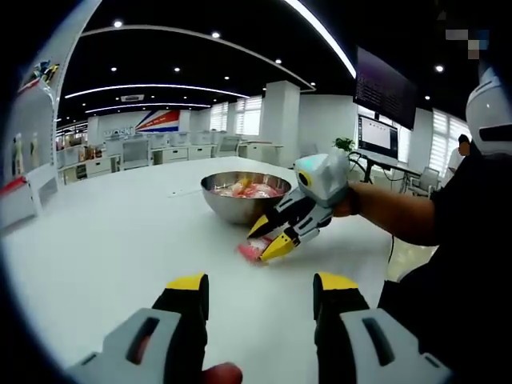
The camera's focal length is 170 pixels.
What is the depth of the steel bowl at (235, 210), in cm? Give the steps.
Physical span ≈ 14.2 cm
Edges: (203, 193), (278, 202)
Span in pixels = √((278 − 203)² + (202 − 193)²) = 76 px
Depth = focal length × physical span / span in pixels = 170 × 14.2 / 76 = 31.8 cm
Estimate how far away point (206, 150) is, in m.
2.52
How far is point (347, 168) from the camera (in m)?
0.22
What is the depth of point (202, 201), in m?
0.48
